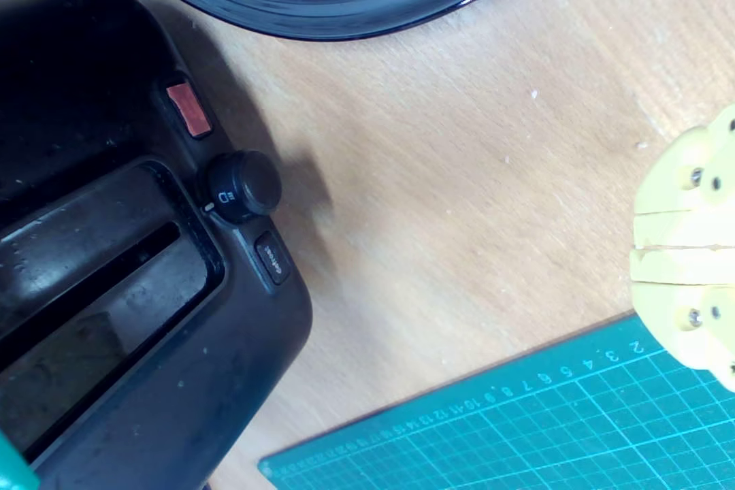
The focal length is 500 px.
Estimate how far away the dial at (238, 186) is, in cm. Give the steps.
True size ≈ 3.6 cm
Edges: (210, 195), (278, 174)
Size in pixels = √((278 − 210)² + (195 − 174)²) = 71 px
Depth = focal length × true size ÷ size in pixels = 500 × 3.6 ÷ 71 = 25.4 cm
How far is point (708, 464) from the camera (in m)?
0.30
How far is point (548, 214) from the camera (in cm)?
26.8
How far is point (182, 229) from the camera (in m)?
0.24
